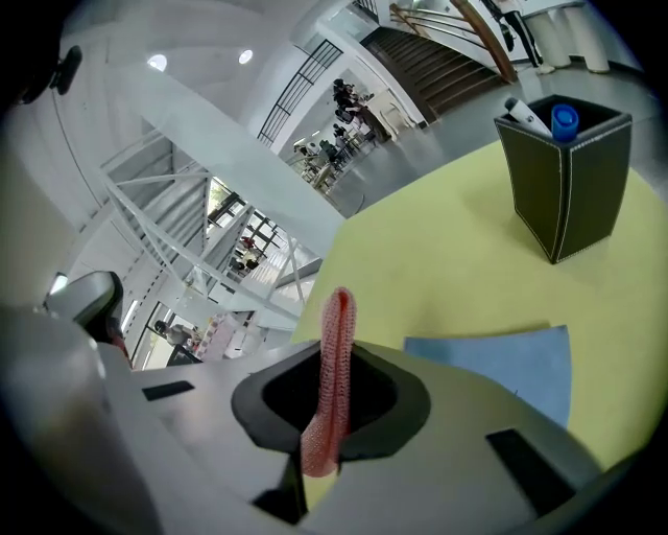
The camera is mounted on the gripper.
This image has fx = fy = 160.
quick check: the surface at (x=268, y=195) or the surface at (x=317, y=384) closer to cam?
the surface at (x=317, y=384)
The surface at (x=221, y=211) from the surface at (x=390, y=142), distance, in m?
5.78 metres
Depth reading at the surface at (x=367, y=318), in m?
0.22 metres
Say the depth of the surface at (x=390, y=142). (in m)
2.21 metres
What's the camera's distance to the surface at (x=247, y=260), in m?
5.25 metres
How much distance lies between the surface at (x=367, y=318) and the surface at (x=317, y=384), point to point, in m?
0.15 metres
